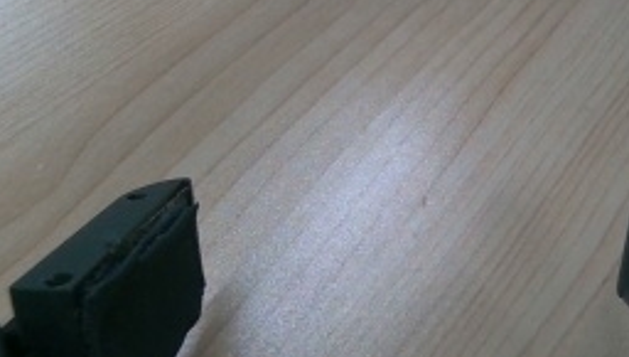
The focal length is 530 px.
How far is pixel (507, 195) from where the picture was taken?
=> Approximately 12.8 cm.
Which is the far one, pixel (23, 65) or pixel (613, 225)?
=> Pixel (23, 65).
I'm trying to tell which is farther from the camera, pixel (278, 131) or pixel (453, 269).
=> Pixel (278, 131).
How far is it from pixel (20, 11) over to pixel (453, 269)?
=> Approximately 13.9 cm.
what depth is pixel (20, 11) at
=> Approximately 16.2 cm.
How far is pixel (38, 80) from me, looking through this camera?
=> Approximately 14.9 cm.
